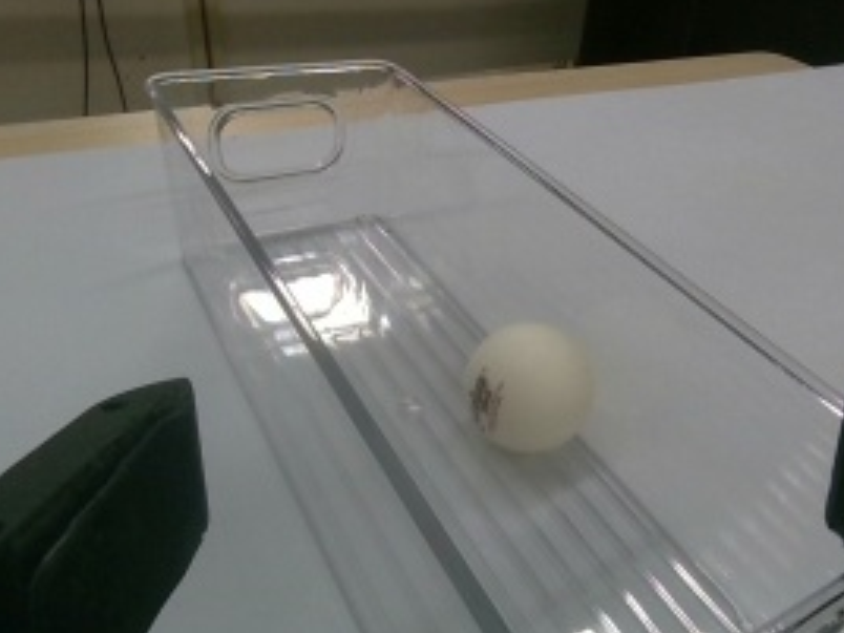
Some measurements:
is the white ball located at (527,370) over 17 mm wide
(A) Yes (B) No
(A)
